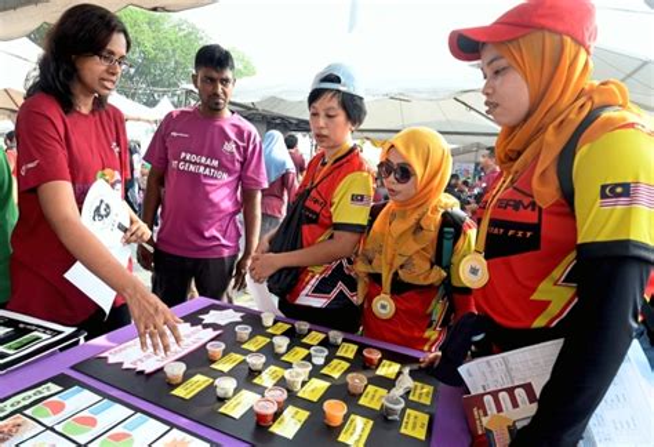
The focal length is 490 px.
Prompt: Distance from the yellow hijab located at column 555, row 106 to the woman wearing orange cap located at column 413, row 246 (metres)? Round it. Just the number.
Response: 0.6

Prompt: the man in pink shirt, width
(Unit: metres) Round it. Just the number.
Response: 0.5

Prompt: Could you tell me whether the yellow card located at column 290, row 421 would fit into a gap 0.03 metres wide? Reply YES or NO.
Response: NO

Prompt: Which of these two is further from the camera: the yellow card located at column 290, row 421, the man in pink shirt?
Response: man in pink shirt

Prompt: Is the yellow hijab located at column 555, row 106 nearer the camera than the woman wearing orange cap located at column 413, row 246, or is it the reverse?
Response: yellow hijab

